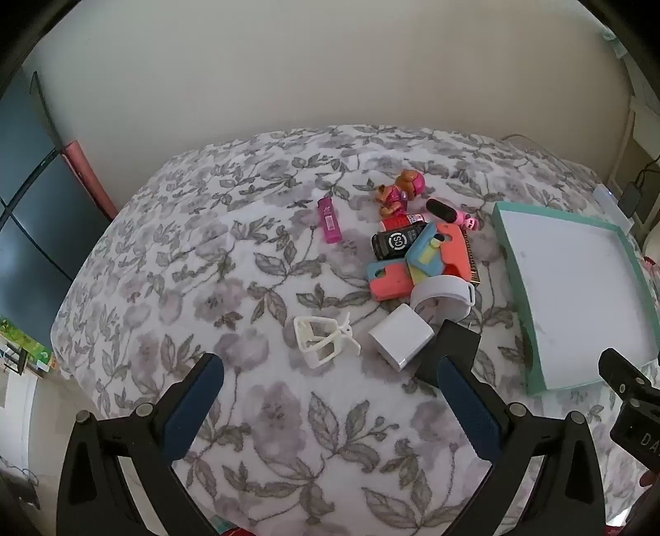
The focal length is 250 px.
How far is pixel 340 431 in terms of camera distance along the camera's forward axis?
18.7 centimetres

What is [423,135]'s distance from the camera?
0.432m

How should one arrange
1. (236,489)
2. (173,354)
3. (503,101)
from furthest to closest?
(503,101) > (173,354) > (236,489)

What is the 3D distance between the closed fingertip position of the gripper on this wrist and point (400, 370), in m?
0.097

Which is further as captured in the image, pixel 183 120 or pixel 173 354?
pixel 183 120

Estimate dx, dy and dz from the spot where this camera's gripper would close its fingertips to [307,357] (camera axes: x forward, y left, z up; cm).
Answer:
(10.0, 2.0, -3.5)

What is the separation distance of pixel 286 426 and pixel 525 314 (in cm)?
24.7

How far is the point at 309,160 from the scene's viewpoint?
43.3 cm

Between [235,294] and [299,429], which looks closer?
[299,429]

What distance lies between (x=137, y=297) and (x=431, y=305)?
0.413m

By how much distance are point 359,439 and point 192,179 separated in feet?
2.010

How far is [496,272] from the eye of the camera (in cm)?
24.2

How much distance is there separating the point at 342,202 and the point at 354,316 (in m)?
0.176

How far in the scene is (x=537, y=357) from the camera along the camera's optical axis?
0.516 feet

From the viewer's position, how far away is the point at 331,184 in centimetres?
36.4

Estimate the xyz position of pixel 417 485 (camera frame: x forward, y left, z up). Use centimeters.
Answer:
(14.8, -7.2, -16.4)

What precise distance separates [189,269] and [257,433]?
9.72 inches

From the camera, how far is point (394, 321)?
0.208 meters

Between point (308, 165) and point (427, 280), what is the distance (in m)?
0.326

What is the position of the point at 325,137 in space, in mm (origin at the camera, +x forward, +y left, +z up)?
(482, 7, 314)

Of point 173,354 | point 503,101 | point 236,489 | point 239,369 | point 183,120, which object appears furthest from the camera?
point 183,120

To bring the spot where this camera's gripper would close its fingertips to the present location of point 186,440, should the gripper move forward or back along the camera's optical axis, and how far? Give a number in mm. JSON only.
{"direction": "back", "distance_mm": 64}

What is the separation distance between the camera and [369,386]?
0.206 metres

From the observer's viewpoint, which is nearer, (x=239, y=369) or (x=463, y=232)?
(x=239, y=369)

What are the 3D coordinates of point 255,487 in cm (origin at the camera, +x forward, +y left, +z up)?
(16.3, 6.4, -18.1)

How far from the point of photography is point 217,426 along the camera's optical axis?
20.1 centimetres

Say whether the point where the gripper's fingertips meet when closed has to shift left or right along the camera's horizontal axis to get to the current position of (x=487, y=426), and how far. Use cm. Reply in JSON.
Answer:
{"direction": "right", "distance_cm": 5.0}
